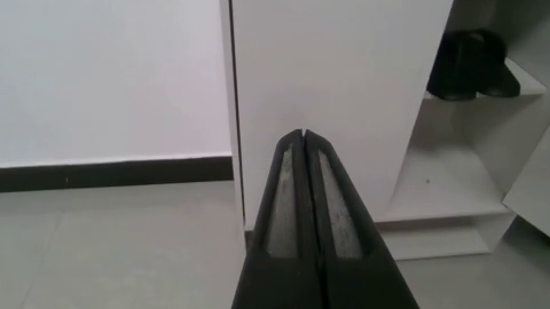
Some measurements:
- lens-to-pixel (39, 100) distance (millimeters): 595
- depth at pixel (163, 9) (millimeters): 535
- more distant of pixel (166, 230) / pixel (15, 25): pixel (166, 230)
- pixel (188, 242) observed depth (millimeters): 635
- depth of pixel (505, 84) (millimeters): 464
